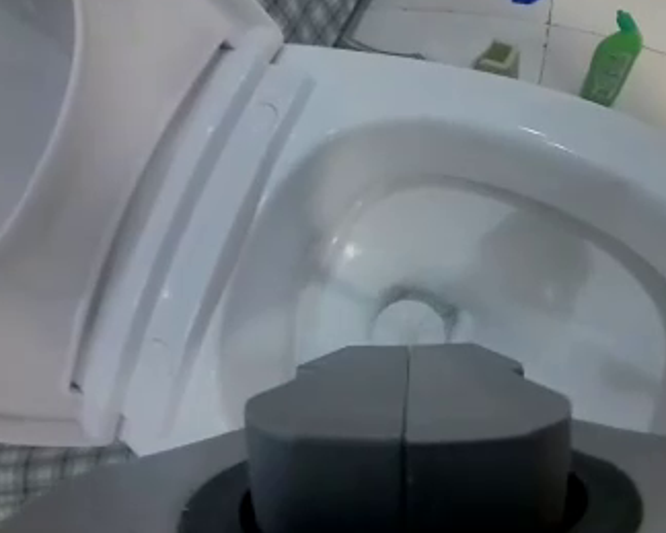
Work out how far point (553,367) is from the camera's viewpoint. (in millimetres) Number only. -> 274
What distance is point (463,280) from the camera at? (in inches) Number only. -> 13
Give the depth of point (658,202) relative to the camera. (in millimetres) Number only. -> 113
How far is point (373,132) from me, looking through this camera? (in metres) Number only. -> 0.20
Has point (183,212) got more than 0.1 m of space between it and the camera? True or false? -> true
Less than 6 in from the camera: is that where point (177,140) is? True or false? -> false
